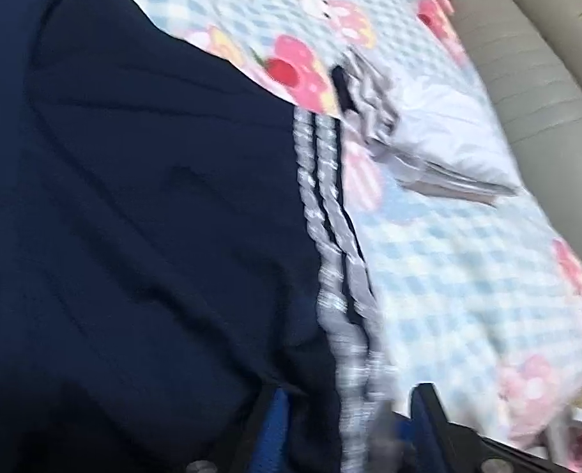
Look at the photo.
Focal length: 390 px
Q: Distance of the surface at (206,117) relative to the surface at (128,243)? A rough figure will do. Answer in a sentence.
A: In the real scene, the surface at (128,243) and the surface at (206,117) are separated by 88 millimetres, point to point.
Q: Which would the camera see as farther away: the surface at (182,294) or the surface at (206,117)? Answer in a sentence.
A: Comparing the surface at (182,294) with the surface at (206,117), the object at greater depth is the surface at (206,117).
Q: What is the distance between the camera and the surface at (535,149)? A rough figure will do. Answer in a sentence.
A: The photo places the surface at (535,149) at a depth of 728 millimetres.
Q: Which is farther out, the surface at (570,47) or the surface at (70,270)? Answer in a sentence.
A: Of the surface at (570,47) and the surface at (70,270), the one sitting further away is the surface at (570,47).
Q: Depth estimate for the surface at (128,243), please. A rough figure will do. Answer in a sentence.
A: Measured from the camera, the surface at (128,243) is 127 millimetres away.
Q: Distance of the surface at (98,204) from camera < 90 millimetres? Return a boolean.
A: False
